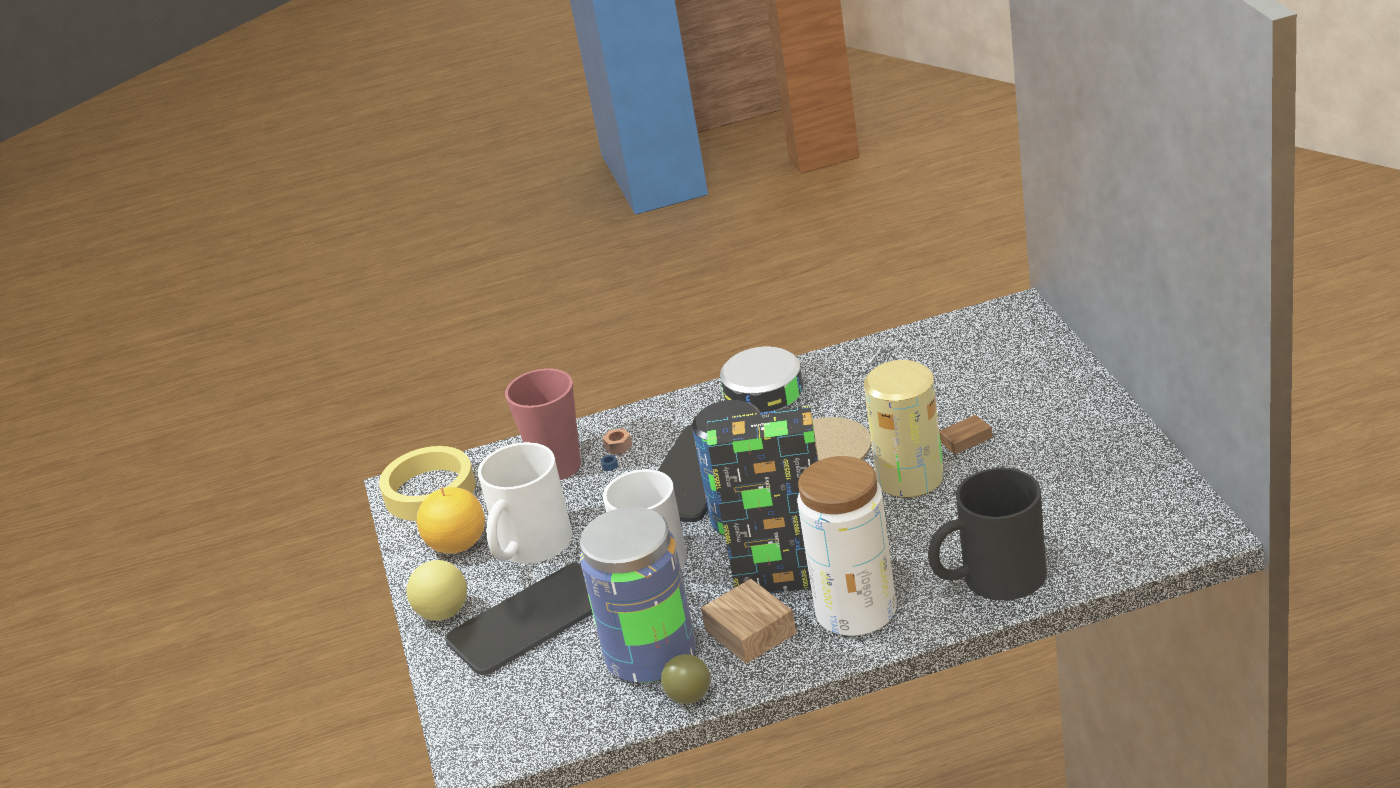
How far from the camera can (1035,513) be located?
5.650ft

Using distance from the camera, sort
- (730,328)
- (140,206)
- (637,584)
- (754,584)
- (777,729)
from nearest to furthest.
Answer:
(637,584), (754,584), (777,729), (730,328), (140,206)

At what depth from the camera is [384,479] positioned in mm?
2028

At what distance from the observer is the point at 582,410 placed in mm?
3620

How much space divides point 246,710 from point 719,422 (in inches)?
61.97

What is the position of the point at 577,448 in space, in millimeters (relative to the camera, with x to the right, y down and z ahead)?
(-126, 56, 2019)

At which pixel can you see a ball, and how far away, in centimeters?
(436,590), 182.5 centimeters

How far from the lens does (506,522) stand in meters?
1.889

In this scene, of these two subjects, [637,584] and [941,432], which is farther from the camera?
[941,432]

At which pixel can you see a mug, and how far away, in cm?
[996,543], 172.4 cm

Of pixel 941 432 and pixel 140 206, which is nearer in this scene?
pixel 941 432

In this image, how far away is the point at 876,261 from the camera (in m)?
3.900

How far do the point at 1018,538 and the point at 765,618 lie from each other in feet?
0.766

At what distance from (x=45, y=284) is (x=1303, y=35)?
273.2 centimetres

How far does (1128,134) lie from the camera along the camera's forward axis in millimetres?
1805

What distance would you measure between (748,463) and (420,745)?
136.8 centimetres

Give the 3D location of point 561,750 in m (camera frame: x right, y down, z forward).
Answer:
(-0.119, 0.306, 1.688)

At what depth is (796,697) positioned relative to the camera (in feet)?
5.602

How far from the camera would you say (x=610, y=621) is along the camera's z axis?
5.593 feet
